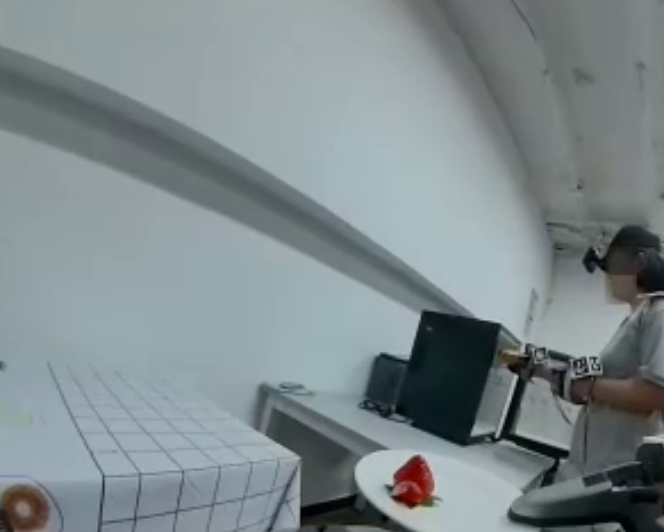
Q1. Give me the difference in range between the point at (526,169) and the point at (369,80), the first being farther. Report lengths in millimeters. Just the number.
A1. 1395

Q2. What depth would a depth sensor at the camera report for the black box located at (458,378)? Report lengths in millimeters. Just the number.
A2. 1161

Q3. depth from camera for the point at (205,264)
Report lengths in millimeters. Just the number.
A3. 1064

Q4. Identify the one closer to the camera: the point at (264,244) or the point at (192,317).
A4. point at (192,317)

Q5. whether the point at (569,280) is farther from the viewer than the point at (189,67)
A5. yes

